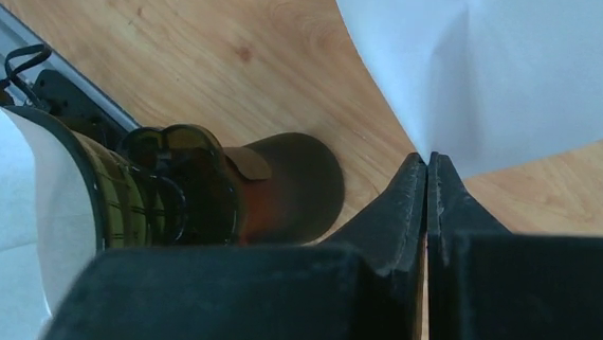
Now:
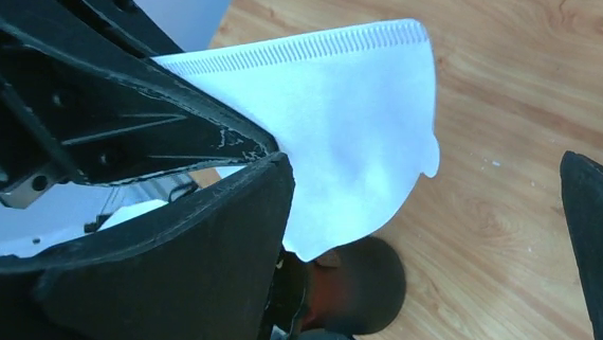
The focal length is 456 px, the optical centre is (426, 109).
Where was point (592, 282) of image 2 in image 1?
on the gripper
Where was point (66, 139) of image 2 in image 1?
out of view
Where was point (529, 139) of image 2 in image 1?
hidden
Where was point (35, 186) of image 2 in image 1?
moved
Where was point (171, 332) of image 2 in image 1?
on the gripper
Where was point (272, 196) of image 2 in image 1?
on the gripper
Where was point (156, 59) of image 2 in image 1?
out of view
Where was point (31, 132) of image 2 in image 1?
out of view
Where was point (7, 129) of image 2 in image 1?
out of view
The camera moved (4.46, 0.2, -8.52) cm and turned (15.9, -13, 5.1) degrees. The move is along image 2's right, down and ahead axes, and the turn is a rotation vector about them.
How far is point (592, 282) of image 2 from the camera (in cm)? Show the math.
In image 1: it moves with the camera, so can't triangulate
Depth ≈ 12.0 cm
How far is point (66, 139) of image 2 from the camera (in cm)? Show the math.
In image 1: out of view, so can't triangulate
Depth ≈ 17.0 cm
